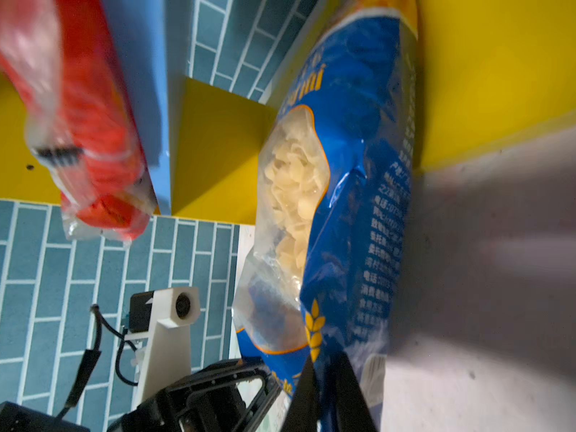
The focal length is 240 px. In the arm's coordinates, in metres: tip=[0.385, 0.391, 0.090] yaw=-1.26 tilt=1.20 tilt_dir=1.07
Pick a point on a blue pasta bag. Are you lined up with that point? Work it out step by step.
Blue pasta bag: at (316, 288)
Spot straight below the gripper: (369, 356)
Offset right in the picture ≈ 0.013 m (measured parallel to the ground, though from here the point appears left of the landing spot)
Offset up in the picture ≈ 0.026 m
Picture right, in the arm's axes = (cos(yaw), sin(yaw)) = (cos(-1.26), sin(-1.26)) = (0.306, -0.952)
Picture up, in the arm's axes = (-sin(yaw), cos(yaw)) = (0.952, 0.306)
Move = offset right × picture right + offset up × picture up = 0.013 × (0.306, -0.952) + 0.026 × (0.952, 0.306) = (0.029, -0.004) m
New position = tip + move = (0.385, 0.391) + (0.029, -0.004) = (0.414, 0.387) m
Distance to move = √(0.029² + (-0.004)²) = 0.029 m
Lined up (within 0.02 m)? 0.029 ≥ 0.02, so no
